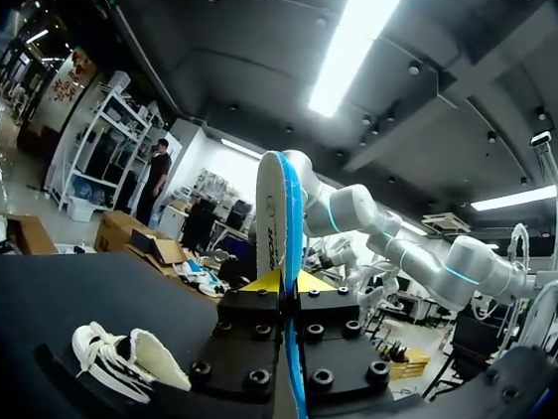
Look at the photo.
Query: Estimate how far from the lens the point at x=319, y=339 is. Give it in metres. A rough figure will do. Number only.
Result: 0.07
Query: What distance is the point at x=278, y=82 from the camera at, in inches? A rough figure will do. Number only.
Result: 123
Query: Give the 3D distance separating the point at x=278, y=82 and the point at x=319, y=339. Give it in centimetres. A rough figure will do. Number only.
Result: 376
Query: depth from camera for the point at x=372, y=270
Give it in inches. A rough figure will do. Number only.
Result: 51
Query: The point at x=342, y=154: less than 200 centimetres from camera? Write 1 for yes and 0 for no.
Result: 0
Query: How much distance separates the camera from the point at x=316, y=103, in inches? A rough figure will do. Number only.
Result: 80
